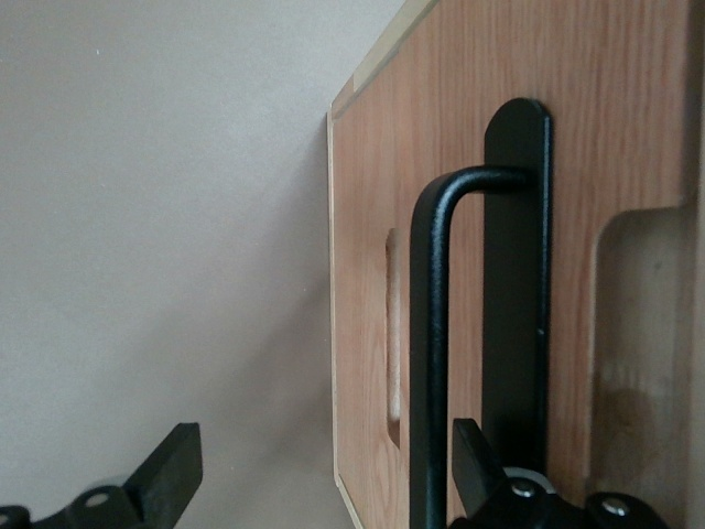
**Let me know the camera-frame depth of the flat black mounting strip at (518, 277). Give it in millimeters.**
126 millimeters

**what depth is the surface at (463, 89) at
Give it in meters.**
0.158 meters

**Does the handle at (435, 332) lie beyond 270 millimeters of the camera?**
no

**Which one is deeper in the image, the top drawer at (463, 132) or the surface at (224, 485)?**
the surface at (224, 485)

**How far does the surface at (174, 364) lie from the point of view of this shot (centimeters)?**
34.2 centimeters

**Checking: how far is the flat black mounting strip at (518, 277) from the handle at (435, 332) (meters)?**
0.033 meters

